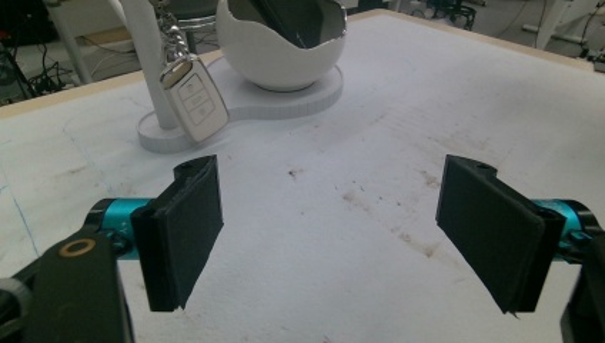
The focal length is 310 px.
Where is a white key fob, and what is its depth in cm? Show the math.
Pixel: (196, 102)
Endpoints: (175, 60), (212, 133)
Apparent span = √((212 - 175)² + (133 - 60)²) = 82 px
Real span ≈ 6.6 cm
Depth = focal length · real span / apparent span = 310 · 6.6 / 82 = 25.0 cm
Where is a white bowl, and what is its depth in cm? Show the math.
Pixel: (283, 66)
Endpoints: (220, 45), (343, 45)
Apparent span = 343 - 220 = 123 px
Real span ≈ 12.2 cm
Depth = focal length · real span / apparent span = 310 · 12.2 / 123 = 30.7 cm
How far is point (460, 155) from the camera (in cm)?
29.0
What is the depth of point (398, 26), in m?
0.594
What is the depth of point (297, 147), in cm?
28.7
